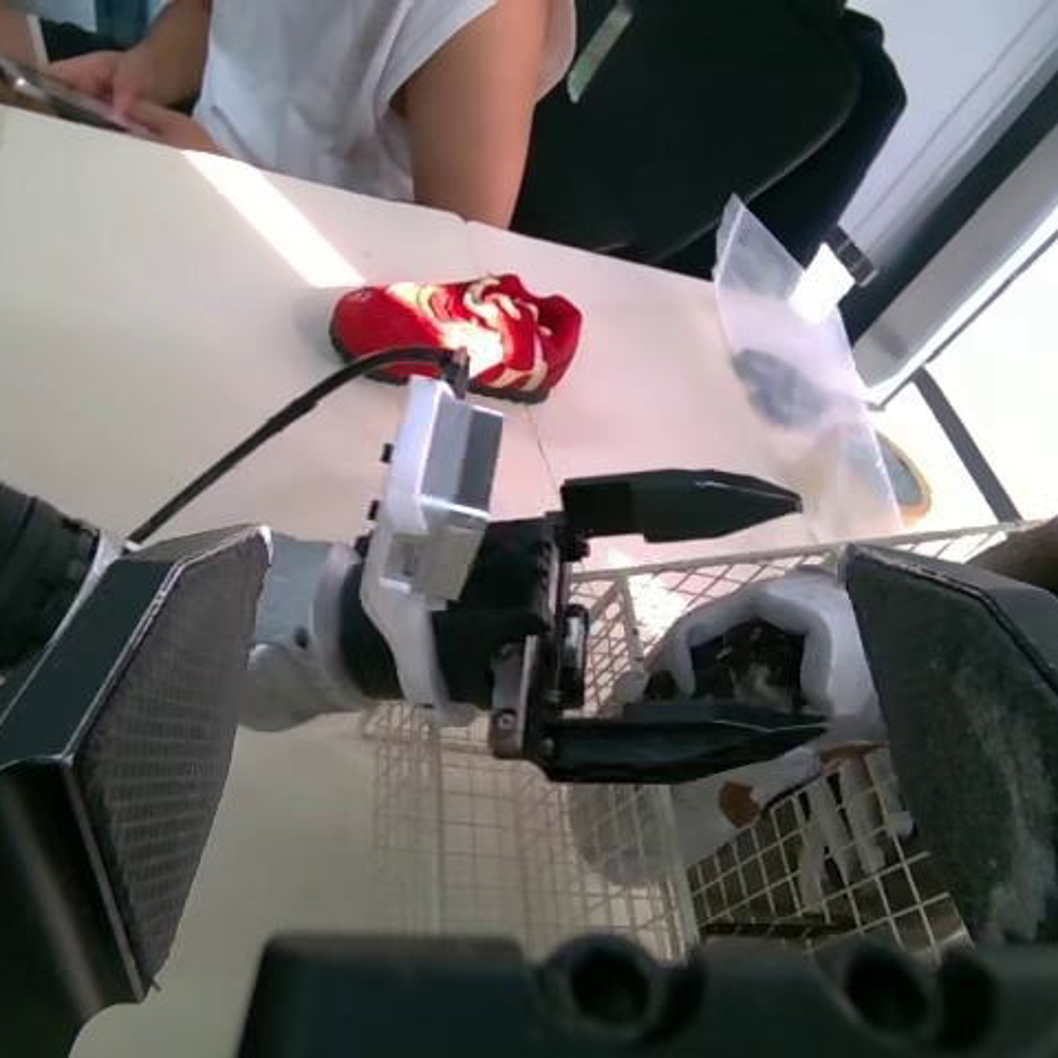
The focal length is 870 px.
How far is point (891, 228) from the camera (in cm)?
110.6
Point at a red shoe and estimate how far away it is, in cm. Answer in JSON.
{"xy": [519, 336], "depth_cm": 56.4}
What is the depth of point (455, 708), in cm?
26.5
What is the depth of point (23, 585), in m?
0.249
